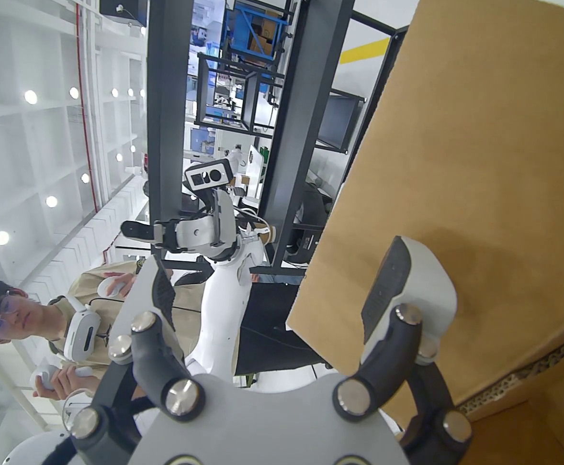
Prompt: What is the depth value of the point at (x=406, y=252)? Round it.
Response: 0.09 m

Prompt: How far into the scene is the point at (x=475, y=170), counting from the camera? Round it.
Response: 0.09 m

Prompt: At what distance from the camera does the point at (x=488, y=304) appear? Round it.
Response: 0.10 m

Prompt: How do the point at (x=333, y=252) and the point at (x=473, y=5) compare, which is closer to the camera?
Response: The point at (x=473, y=5)

